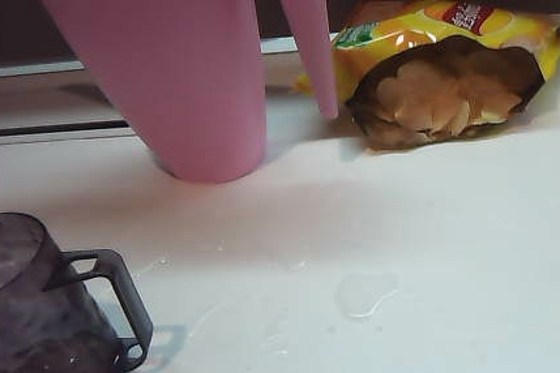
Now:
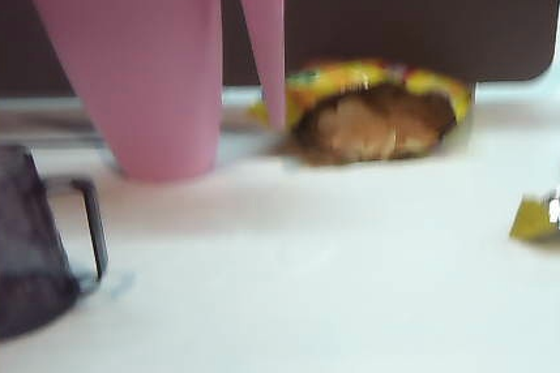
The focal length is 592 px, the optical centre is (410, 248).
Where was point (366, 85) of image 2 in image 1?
[431, 39]
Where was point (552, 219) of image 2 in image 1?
out of view
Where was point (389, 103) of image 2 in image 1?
[460, 62]
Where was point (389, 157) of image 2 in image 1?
[462, 134]
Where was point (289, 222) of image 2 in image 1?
[349, 241]
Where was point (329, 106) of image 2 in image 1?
[389, 70]
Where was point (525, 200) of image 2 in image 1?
out of view
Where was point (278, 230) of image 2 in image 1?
[337, 254]
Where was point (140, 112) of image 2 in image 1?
[173, 114]
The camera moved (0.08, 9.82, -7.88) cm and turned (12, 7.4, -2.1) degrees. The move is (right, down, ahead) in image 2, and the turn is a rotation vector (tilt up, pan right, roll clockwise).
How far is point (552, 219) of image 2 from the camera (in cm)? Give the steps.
Match in image 1: out of view, so can't triangulate
Estimated depth: about 42.0 cm
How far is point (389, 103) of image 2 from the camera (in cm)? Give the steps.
Match in image 1: (460, 62)
Lens distortion: small
Corrected for the turn = (460, 62) rotated by (-12, -7.4, 2.1) degrees = (387, 193)
Parallax in y = 193 - 103 = 90 px
Pixels from centre = 193 - 248 = -55 px
Depth = (focal length * move down - pixels from centre * move ahead) / parallax = (592 * 9.82 - (-55) * (-7.88)) / 90 = (5813.44 - 433.4) / 90 = 5380.04 / 90 = 59.8 cm
